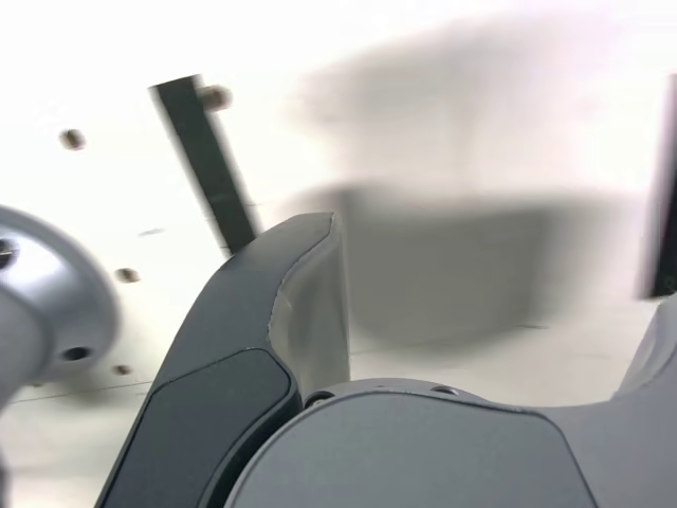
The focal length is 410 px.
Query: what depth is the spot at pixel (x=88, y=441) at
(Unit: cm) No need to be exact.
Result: 28 centimeters.
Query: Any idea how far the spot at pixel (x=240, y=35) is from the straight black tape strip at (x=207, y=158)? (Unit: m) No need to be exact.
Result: 0.05 meters.
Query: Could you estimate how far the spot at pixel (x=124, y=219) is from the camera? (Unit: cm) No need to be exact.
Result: 19 centimeters.
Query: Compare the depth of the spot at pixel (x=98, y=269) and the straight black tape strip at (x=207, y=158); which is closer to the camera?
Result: The straight black tape strip at (x=207, y=158).
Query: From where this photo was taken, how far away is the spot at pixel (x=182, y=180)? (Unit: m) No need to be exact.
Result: 0.18 meters.
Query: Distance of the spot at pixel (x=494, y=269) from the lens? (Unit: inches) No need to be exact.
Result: 8 inches.
